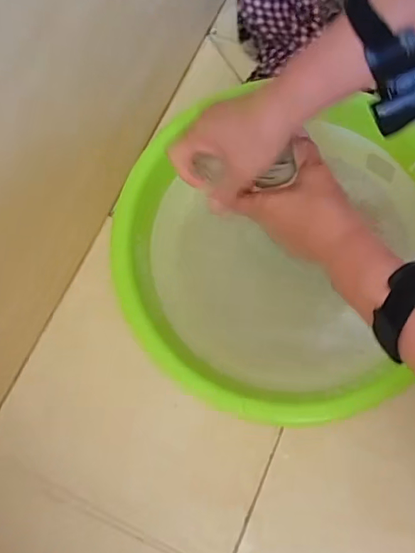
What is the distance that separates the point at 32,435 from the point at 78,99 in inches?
15.11

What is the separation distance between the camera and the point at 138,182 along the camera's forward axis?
0.50 metres

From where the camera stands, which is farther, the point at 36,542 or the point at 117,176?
the point at 117,176

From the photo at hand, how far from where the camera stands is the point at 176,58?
2.069 ft

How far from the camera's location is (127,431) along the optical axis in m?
0.58

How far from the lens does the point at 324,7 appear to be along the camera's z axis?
1.991ft

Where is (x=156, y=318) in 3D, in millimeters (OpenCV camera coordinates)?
(-46, 37, 485)

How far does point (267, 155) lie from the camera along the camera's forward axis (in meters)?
0.37

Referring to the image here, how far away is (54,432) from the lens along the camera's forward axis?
58.9 centimetres

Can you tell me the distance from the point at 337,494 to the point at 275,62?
505 mm

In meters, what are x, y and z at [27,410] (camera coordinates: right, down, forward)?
(-0.193, 0.144, 0.594)

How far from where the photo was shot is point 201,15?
0.62 meters

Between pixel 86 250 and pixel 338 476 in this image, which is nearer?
pixel 338 476

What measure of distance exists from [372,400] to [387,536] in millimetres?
179

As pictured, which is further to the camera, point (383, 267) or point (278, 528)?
point (278, 528)

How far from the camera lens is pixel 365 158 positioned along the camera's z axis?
1.772ft

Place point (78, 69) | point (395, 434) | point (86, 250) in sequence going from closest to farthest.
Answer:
point (395, 434) < point (78, 69) < point (86, 250)

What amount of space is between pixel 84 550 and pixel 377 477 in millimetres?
311

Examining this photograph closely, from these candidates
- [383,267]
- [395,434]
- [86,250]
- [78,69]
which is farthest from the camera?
[86,250]

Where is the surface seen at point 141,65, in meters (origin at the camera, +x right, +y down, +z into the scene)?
(-0.081, -0.272, 0.609)

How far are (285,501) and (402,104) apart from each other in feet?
1.36

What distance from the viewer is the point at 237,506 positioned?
53.2 cm

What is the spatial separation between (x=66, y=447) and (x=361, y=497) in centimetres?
32.5
